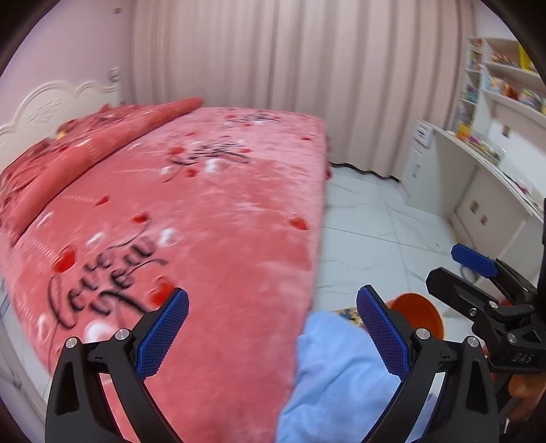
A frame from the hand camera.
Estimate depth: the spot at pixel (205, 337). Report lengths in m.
around 0.24m
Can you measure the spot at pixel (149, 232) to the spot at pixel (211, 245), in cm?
around 15cm
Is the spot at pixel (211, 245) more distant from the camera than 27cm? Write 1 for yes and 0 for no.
1
